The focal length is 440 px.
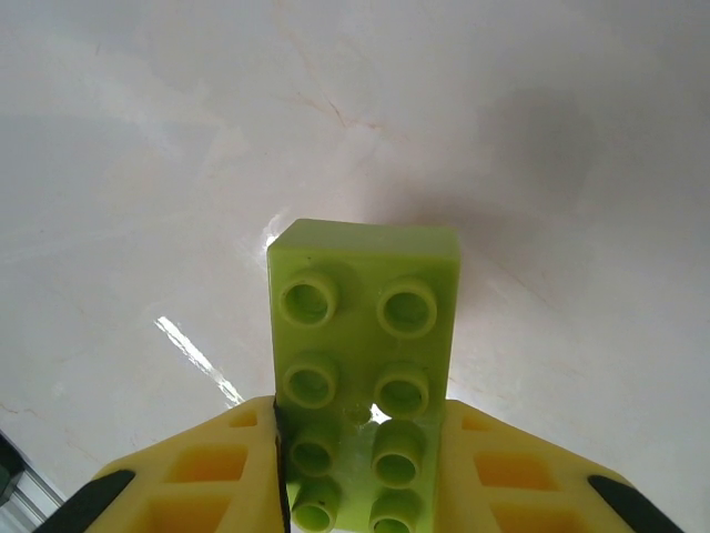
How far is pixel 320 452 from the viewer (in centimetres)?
8.4

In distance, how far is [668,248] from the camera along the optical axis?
0.413 feet

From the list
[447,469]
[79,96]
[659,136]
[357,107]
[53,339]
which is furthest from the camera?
[53,339]

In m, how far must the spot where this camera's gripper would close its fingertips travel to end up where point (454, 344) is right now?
0.073

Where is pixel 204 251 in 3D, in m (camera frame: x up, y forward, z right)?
(0.006, 0.184, -0.063)

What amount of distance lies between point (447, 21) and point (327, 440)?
120 millimetres

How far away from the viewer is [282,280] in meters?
0.075

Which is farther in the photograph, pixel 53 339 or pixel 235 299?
pixel 53 339

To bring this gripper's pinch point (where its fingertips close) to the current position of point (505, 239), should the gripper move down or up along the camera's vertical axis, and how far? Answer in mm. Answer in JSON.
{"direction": "up", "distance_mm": 42}

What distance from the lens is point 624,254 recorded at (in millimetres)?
130

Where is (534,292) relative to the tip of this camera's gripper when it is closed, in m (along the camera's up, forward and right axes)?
(0.025, 0.049, 0.058)

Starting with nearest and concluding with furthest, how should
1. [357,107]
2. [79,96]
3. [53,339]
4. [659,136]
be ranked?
1. [659,136]
2. [357,107]
3. [79,96]
4. [53,339]

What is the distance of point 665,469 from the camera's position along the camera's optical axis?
0.145m

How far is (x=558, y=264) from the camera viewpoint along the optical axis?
13.7cm

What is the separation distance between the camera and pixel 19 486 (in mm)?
300

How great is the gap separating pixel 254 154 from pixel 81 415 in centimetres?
19.7

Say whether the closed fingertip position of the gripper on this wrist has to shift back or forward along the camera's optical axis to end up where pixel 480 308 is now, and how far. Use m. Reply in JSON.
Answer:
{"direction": "forward", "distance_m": 0.057}

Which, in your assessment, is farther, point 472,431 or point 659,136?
point 659,136

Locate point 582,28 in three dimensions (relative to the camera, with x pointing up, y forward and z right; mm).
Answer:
(65, 118, 63)

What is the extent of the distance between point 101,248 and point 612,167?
21.1cm

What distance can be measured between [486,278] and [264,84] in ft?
0.336

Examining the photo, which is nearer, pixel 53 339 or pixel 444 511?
pixel 444 511

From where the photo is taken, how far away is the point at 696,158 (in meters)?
0.117

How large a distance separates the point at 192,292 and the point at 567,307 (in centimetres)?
15.0

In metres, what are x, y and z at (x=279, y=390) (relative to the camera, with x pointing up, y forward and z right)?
(-0.024, 0.083, -0.014)

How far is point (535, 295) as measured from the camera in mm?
143

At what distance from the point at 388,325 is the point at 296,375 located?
0.022 meters
